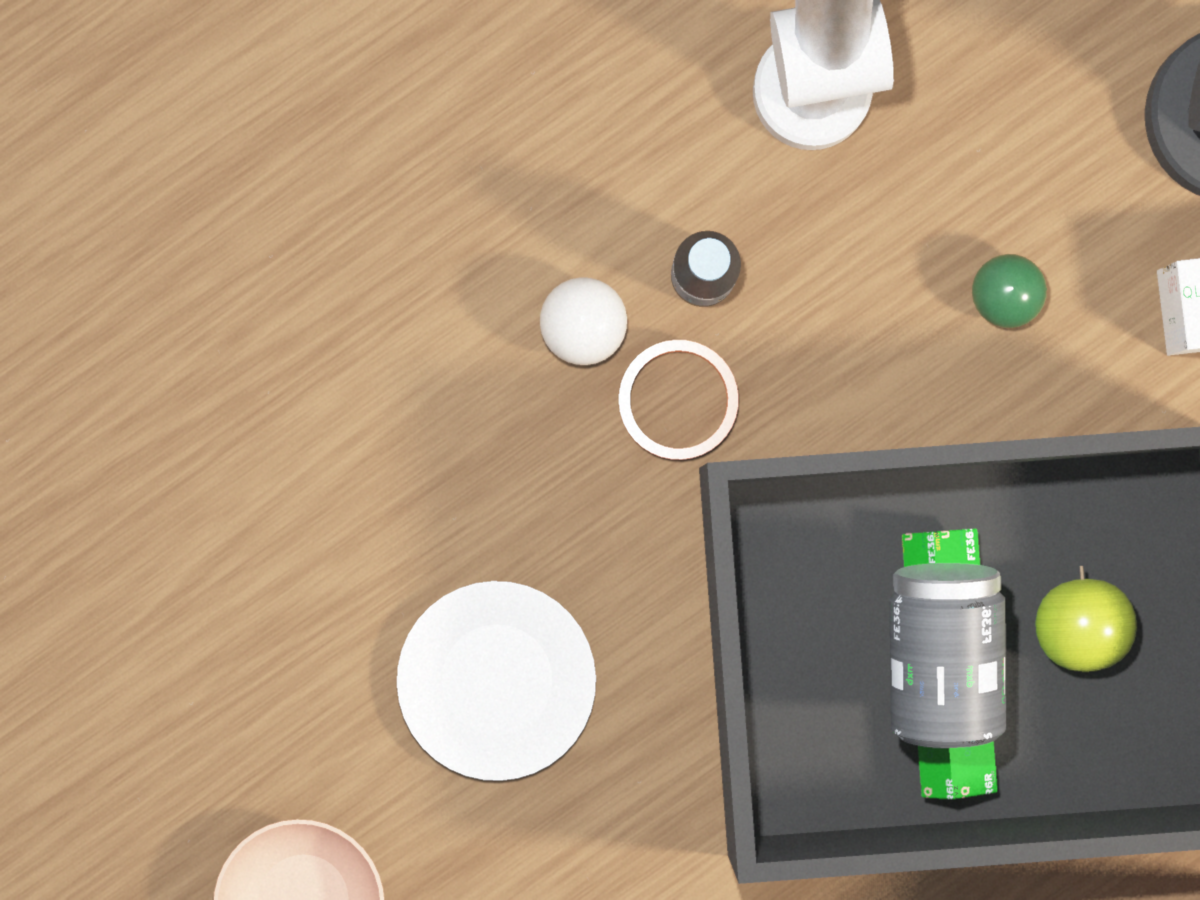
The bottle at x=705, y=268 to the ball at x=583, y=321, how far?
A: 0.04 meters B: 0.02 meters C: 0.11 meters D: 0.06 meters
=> C
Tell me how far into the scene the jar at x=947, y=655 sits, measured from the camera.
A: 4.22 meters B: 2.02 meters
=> B
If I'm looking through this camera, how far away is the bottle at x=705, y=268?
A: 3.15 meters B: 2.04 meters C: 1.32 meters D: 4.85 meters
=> B
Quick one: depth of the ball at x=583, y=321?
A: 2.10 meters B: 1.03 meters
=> A
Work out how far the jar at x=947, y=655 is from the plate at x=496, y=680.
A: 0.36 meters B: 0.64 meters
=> A
